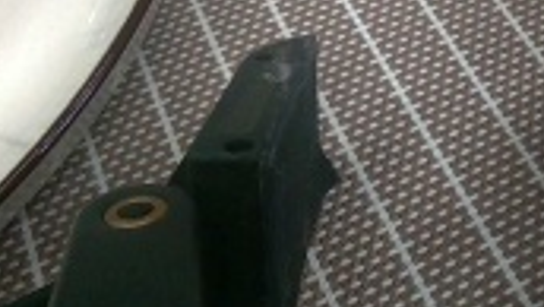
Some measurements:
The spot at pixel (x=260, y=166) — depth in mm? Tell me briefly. Estimated at 71 millimeters.
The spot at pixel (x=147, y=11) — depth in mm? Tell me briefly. I'd estimate 93 millimeters.
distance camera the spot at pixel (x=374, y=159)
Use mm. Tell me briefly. The spot at pixel (x=374, y=159) sits about 113 millimeters away.
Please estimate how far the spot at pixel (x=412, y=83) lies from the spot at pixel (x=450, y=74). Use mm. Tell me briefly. Close to 7 millimeters.
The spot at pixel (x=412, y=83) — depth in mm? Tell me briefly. Its depth is about 118 millimeters.
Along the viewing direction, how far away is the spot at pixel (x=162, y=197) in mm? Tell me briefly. That's 72 millimeters.
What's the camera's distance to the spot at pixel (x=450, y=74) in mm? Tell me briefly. Its depth is about 118 millimeters.
